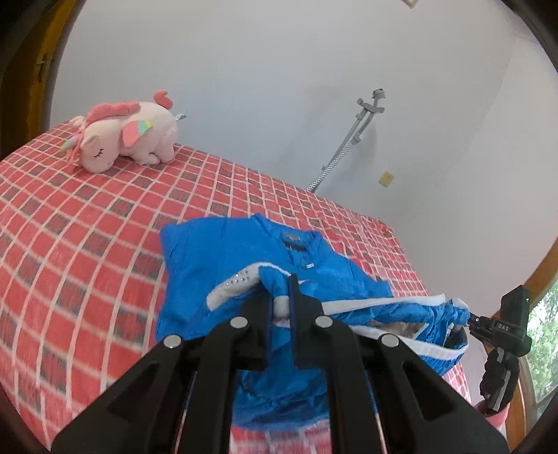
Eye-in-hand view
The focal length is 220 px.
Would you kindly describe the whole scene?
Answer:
A crumpled blue garment with white parts lies on a red and white checked cloth, with black gripper fingers reaching in from the bottom. A white and pink plush toy sits near the back on the left. A plain pale wall stands behind, and another black gripper is at the right edge.
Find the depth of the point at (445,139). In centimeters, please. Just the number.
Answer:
106.7
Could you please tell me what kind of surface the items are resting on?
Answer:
A red and white checked cloth
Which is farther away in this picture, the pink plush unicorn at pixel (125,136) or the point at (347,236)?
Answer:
point at (347,236)
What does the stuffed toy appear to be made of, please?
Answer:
Soft plush fabric
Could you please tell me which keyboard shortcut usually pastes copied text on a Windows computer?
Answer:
Ctrl+V
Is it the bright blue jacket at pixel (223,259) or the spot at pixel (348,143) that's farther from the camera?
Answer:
spot at pixel (348,143)
